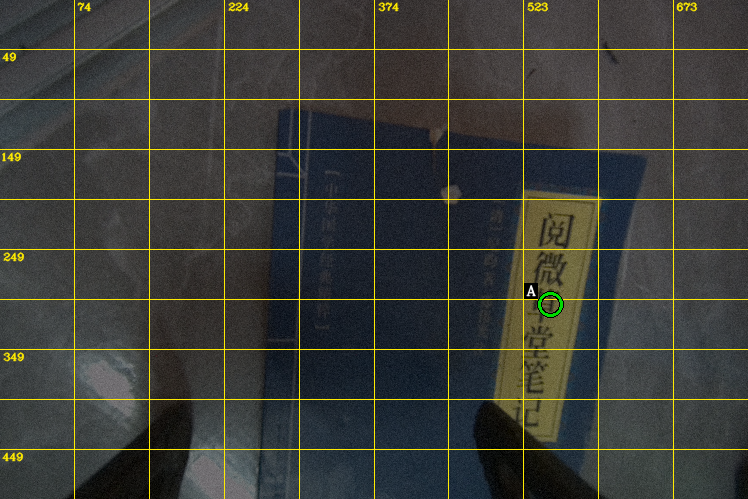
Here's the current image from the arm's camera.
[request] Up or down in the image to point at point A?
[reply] Up.
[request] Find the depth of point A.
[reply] 0.110 m.
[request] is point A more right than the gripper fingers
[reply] Yes.
